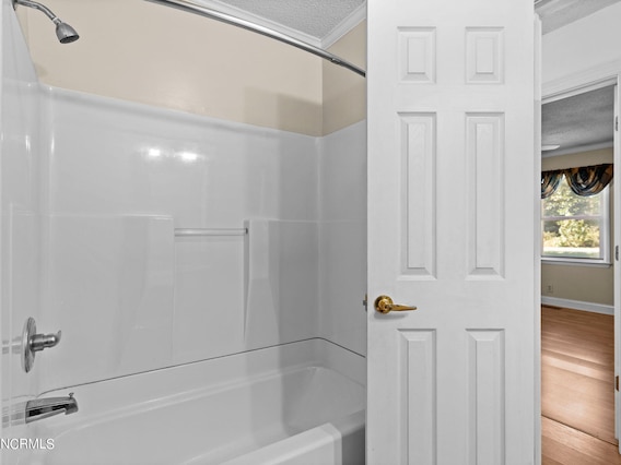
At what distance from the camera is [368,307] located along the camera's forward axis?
1.37 m

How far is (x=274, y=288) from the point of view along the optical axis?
2.18 meters

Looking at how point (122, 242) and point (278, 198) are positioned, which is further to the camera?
point (278, 198)

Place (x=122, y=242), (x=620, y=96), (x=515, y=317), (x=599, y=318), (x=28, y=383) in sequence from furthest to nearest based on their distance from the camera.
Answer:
(x=599, y=318), (x=620, y=96), (x=122, y=242), (x=515, y=317), (x=28, y=383)

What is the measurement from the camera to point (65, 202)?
5.14 feet

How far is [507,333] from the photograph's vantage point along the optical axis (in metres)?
1.37

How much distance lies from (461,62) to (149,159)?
146cm

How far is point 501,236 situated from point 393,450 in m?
0.90

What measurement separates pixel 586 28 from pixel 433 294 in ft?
6.59

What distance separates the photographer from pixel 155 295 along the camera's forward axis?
177 cm

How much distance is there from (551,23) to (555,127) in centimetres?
320

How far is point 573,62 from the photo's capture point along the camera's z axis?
2229mm

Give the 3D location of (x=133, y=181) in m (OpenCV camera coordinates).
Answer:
(-0.85, -0.25, 1.73)

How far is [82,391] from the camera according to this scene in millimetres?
1581

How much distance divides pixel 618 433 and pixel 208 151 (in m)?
2.73

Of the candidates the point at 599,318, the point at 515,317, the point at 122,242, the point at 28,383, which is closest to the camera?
the point at 28,383

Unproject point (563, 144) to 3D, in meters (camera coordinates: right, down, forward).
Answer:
(4.06, -1.42, 5.86)

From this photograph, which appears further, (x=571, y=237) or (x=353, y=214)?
(x=571, y=237)

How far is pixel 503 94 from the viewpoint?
1.37 m

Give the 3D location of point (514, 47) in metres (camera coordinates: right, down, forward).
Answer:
(0.77, -0.70, 1.37)

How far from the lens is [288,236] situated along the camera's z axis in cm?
224

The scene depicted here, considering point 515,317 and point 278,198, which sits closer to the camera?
point 515,317

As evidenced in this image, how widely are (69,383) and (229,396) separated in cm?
74
